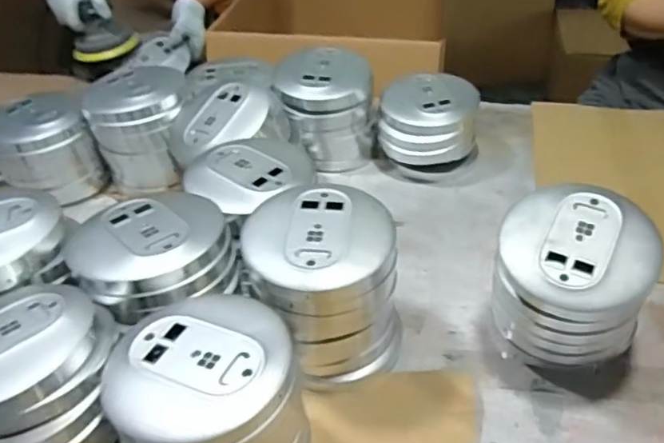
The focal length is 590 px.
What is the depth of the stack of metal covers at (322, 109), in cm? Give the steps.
Edge pixels: (325, 46), (325, 173)
Real span ≈ 18.5 cm
Apparent span = 173 - 46 = 127 px
Depth = focal length * real span / apparent span = 590 * 18.5 / 127 = 85.9 cm
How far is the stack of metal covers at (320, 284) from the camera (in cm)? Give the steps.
Edge pixels: (323, 184), (323, 384)
Real span ≈ 19.3 cm
Apparent span = 384 - 184 = 200 px
Depth = focal length * real span / apparent span = 590 * 19.3 / 200 = 56.9 cm
